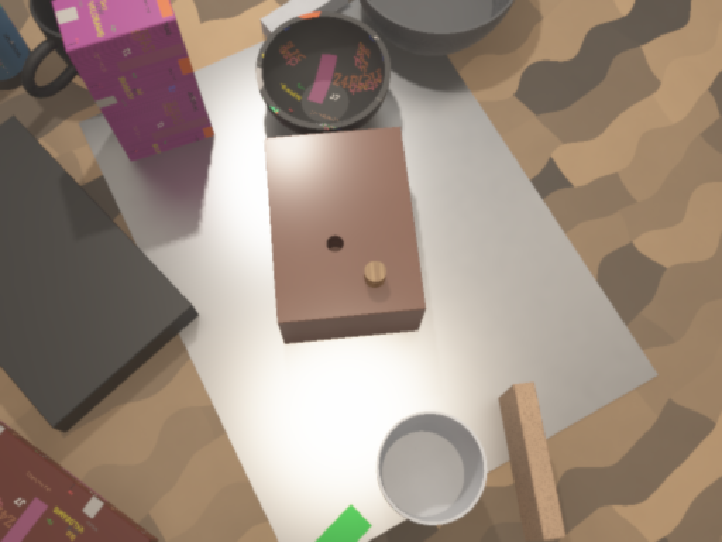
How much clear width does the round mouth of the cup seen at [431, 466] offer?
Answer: 2.7 inches.
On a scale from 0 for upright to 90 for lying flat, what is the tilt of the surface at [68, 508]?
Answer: 90°.
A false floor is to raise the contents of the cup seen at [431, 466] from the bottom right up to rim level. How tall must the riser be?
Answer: 2.4 inches.
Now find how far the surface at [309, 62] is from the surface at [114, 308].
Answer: 10.3 inches.
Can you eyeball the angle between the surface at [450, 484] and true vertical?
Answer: 90°.
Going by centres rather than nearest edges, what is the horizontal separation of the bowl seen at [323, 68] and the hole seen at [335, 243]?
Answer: 6.0 inches.
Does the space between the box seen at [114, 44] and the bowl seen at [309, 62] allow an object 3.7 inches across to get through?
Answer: No.
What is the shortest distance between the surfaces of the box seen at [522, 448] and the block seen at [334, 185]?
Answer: 3.1 inches.
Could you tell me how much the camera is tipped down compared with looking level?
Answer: 71°.
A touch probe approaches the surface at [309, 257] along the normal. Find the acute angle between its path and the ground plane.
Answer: 90°.
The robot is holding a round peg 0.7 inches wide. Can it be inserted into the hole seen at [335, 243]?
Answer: No.
